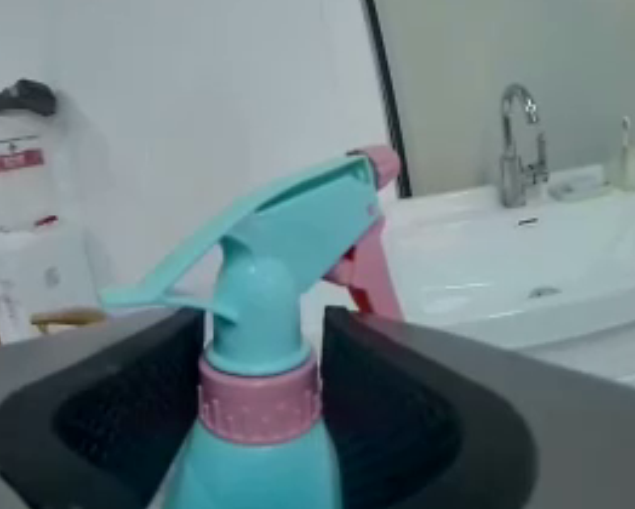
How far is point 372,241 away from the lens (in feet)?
0.404

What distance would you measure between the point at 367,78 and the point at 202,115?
18.29 inches

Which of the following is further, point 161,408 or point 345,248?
point 345,248

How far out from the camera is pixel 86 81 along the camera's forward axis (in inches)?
38.38

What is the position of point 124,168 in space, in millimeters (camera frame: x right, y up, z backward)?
(-610, 245, -1041)

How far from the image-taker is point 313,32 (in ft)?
2.581

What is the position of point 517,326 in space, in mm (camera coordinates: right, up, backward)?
(226, -90, -417)

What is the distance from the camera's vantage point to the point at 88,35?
0.918 metres

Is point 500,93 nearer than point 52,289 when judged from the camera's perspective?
Yes

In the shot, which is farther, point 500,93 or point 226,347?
point 500,93

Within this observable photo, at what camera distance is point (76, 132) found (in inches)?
41.18

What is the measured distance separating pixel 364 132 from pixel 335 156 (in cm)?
9.4

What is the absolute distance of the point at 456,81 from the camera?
0.892m

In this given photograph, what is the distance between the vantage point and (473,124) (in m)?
0.924

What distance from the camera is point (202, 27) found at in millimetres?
836

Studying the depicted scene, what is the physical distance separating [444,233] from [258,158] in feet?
1.633

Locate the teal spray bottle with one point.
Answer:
[236, 488]

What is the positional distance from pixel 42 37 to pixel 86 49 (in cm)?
27.2
